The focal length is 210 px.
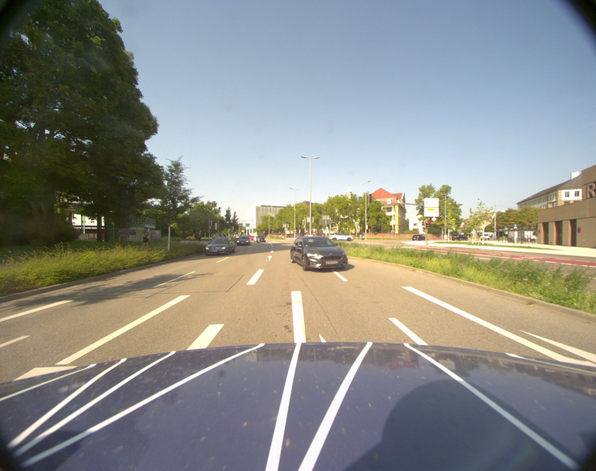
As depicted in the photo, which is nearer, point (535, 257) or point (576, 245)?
point (535, 257)

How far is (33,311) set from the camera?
5.07 m

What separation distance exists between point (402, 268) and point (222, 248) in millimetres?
12845

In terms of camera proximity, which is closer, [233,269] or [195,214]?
[233,269]

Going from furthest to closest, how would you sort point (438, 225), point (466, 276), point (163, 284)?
point (438, 225) → point (163, 284) → point (466, 276)

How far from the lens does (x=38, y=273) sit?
21.8 ft

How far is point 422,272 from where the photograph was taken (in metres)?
7.78

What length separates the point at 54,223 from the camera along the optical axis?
58.8ft

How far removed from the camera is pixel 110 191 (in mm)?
15178

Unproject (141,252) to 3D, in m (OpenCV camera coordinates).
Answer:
(-8.96, 0.85, 11.91)

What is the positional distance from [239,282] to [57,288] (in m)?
5.78

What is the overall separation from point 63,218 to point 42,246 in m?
8.92

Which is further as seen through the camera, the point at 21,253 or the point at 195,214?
the point at 195,214

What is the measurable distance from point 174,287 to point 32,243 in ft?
65.6

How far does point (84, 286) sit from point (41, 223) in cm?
1719

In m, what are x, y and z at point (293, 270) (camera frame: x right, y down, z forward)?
(-0.28, 1.52, 9.85)

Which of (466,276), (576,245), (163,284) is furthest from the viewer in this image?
(576,245)

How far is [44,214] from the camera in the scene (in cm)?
1734

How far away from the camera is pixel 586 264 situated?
403 inches

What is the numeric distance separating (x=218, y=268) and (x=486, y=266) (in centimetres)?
1124

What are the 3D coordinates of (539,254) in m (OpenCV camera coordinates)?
(17.22, 1.18, 15.01)

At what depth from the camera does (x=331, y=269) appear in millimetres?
9564

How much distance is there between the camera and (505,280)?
5.21 meters
